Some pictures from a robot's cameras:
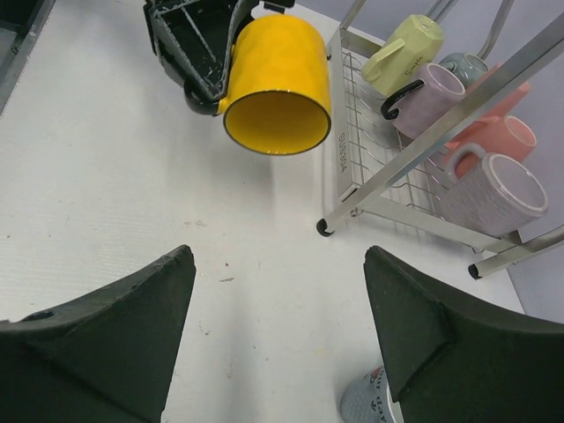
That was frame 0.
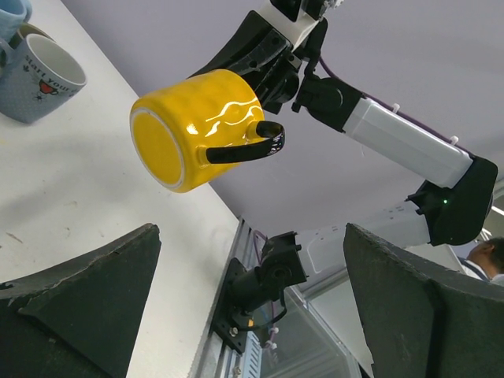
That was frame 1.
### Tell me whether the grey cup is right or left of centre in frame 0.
right

